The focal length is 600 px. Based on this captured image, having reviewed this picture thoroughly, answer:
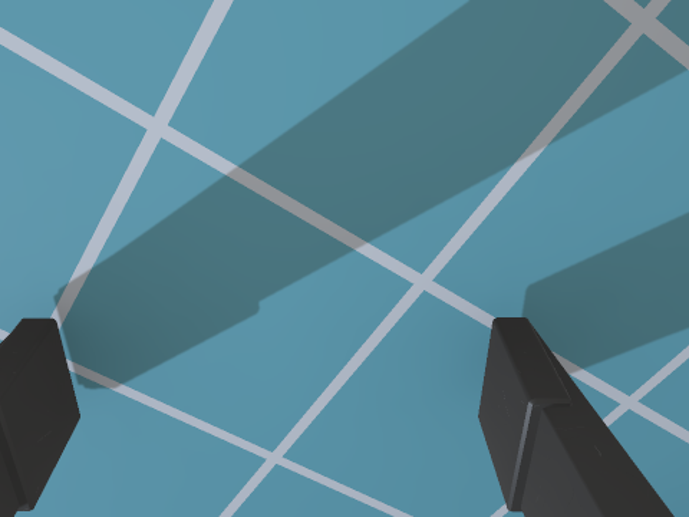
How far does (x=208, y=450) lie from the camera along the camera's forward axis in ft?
0.45

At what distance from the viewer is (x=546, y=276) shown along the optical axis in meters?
0.12

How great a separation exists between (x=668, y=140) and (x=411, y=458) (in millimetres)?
85

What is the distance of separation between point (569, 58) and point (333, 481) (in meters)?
0.10

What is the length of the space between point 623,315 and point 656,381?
0.066ft

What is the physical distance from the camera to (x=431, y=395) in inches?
5.15

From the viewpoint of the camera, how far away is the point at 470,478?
14.4 cm

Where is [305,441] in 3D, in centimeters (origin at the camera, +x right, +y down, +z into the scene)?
(-0.9, 4.2, 13.6)

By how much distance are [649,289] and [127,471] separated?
4.74 inches

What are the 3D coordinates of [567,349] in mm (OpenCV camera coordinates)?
(46, 19, 126)

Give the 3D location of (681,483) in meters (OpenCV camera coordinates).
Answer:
(0.080, 0.053, 0.146)

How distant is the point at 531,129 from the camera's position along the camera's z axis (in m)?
0.10

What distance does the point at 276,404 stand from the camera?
0.13 meters

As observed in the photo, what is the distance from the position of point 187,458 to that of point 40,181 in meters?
0.07

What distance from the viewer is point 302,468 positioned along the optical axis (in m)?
0.14

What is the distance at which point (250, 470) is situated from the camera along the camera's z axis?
14.0cm

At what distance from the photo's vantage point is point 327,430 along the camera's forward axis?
0.14 m
